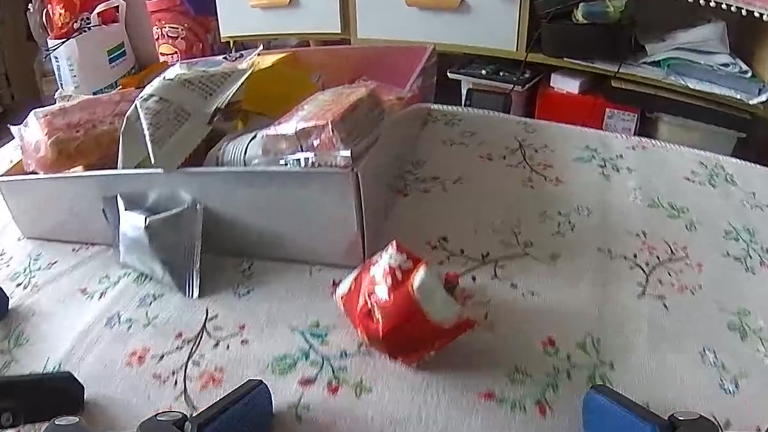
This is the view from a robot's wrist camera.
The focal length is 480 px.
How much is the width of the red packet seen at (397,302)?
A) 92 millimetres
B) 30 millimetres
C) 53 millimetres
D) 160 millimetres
B) 30 millimetres
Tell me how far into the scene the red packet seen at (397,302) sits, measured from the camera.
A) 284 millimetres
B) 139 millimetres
B) 139 millimetres
